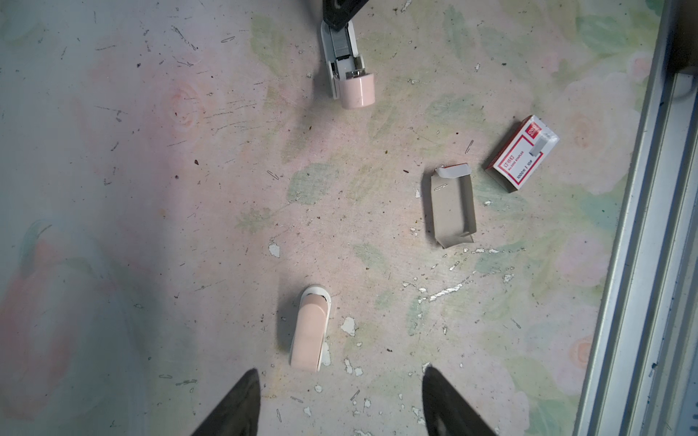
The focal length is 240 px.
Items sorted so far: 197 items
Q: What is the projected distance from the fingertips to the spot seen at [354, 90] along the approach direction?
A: 15.1 centimetres from the fingertips.
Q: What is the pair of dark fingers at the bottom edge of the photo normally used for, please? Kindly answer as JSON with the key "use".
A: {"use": "gripping and picking up objects"}
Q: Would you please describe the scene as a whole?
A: The view looks down on a worn, pale surface with a faded floral pattern, scratches and chipped patches. A few small items are spread out on it, including some with pink parts and some made of card. Metal rails run along the right side, and two dark gripper fingers show at the bottom edge.
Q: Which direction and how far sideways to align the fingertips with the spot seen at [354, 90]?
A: Looks like 1.4 centimetres right.
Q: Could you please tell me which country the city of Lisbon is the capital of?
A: Portugal
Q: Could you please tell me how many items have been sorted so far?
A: 197 items
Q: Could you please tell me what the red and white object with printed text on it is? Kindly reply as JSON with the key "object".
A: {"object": "small cardboard box"}
